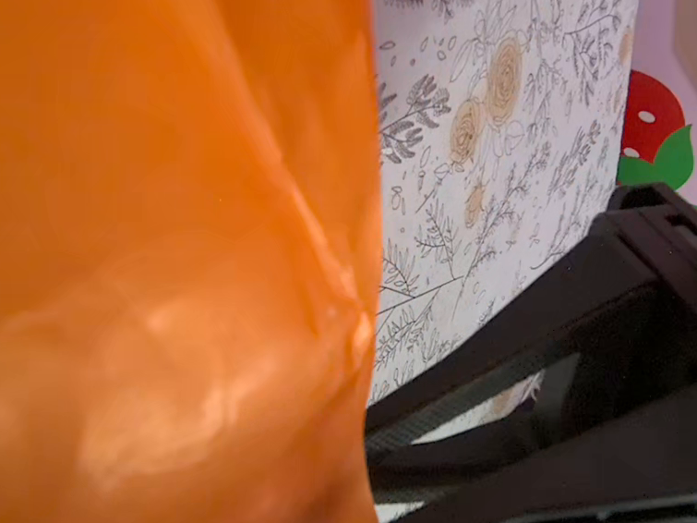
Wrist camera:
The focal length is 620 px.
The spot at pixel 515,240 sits 0.345 metres from the camera.
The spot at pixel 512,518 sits 0.105 metres from the camera.
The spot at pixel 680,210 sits 0.140 metres from the camera.
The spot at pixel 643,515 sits 0.106 metres from the camera.
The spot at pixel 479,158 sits 0.278 metres from the camera.
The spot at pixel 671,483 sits 0.101 metres from the camera.
